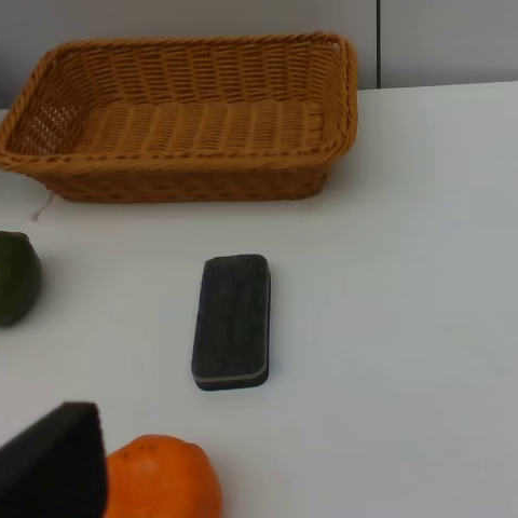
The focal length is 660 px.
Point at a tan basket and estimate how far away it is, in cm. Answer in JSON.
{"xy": [181, 178], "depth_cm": 51.8}
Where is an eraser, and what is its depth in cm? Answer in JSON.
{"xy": [232, 319], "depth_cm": 45.1}
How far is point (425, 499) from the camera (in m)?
0.38
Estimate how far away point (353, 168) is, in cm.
58.3
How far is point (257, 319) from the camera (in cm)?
45.0
